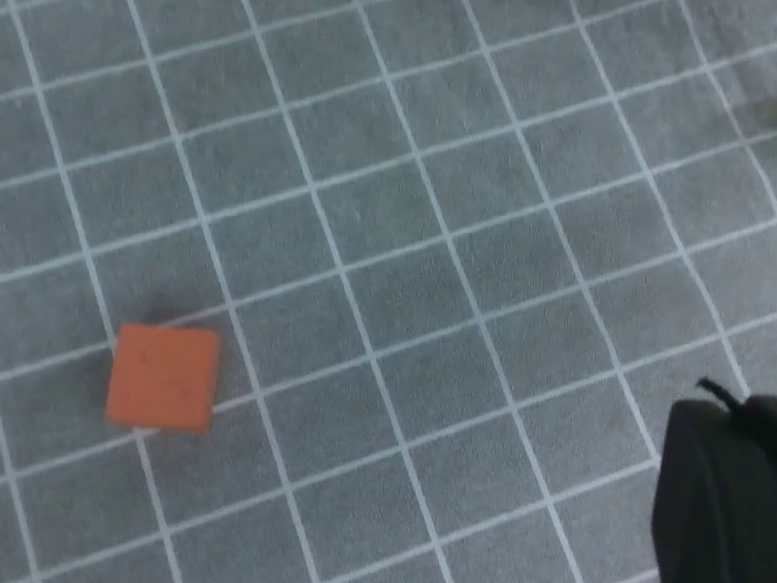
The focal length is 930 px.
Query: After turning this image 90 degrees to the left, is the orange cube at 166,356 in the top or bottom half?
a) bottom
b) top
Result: a) bottom
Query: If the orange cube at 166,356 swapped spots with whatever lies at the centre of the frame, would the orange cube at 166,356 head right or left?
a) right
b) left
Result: a) right
